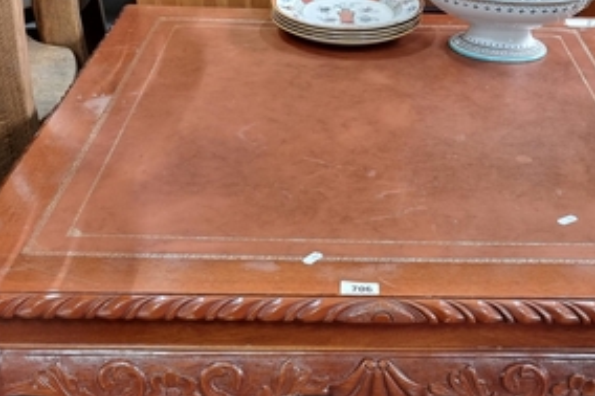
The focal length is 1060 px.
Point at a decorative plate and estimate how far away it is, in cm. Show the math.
Pixel: (346, 3)
Endpoints: (273, 3), (422, 5)
Span in pixels = sqrt((422 - 273)**2 + (5 - 3)**2) = 149 px
True span ~ 23.8 cm
Distance = focal length * true span / span in pixels = 1060 * 23.8 / 149 = 169.3 cm
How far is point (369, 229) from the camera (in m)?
1.268
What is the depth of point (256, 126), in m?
1.436
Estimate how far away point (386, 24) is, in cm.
164.2
